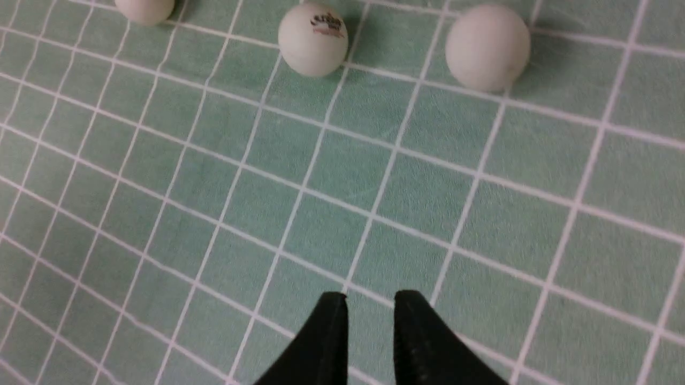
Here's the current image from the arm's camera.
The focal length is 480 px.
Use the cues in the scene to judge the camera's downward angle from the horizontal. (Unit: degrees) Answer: 65°
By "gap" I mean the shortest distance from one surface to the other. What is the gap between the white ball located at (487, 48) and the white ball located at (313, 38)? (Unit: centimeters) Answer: 6.1 cm
